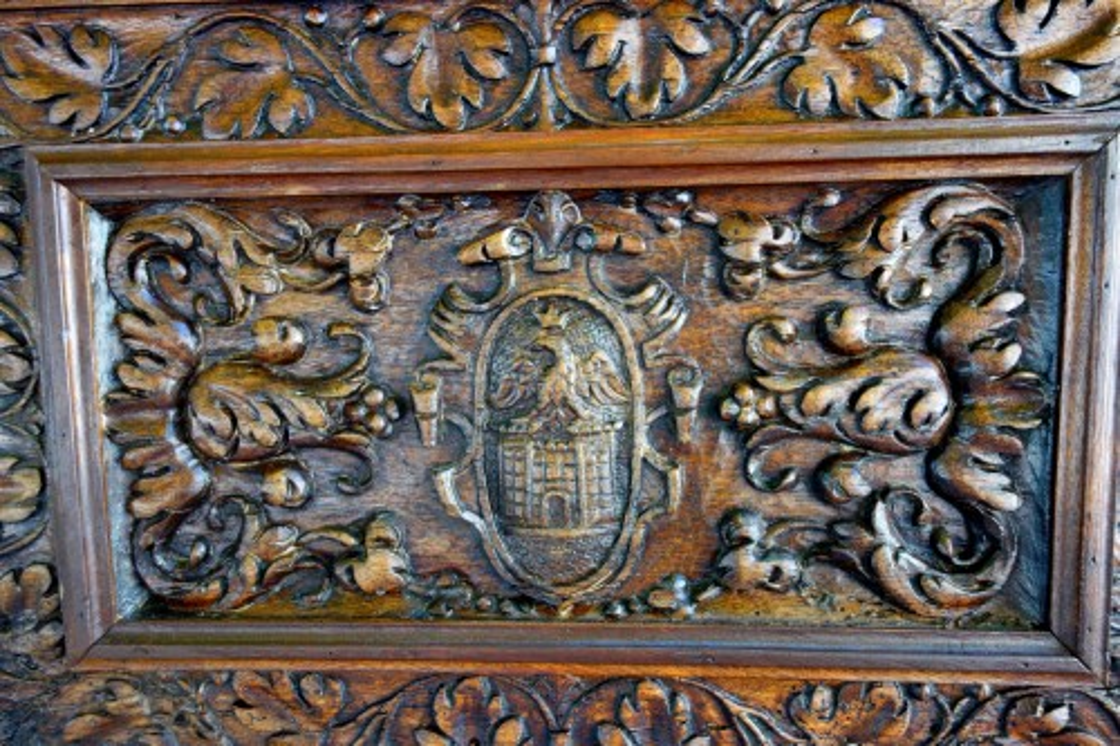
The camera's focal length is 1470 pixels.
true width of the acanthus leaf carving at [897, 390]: 186 millimeters
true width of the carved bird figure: 70 millimeters
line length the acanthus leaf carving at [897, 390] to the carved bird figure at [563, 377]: 201 millimeters
